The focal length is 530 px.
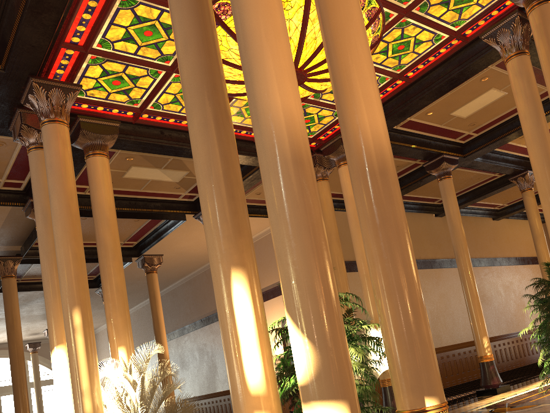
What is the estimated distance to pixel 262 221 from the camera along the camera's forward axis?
17145 mm

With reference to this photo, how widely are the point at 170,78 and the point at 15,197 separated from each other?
16.7 feet

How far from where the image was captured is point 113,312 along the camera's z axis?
818 cm

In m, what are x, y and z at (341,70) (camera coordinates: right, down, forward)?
(0.50, -1.01, 4.22)

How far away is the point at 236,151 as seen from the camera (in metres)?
4.32

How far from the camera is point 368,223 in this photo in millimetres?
3864

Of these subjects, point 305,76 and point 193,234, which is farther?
point 193,234

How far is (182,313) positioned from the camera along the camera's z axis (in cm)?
2284

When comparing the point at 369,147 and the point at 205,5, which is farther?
the point at 205,5

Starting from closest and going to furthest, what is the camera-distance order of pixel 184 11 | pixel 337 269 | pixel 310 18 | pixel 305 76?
pixel 184 11
pixel 310 18
pixel 305 76
pixel 337 269

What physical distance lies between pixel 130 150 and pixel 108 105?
1166 millimetres

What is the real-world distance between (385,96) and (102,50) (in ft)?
16.8

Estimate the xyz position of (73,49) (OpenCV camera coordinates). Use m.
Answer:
(-2.69, -2.04, 7.82)

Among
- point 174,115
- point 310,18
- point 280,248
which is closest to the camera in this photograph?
point 280,248

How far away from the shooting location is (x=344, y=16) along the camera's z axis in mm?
4319

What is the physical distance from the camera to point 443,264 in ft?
59.7

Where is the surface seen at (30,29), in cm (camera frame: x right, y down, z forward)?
(-288, -203, 700)

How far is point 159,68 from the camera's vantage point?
851 cm

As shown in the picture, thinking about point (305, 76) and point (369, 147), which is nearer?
point (369, 147)

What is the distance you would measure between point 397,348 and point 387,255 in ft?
2.18

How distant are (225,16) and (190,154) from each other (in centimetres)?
384

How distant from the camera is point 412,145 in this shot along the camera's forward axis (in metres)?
12.5

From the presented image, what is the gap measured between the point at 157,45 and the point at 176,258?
12383mm
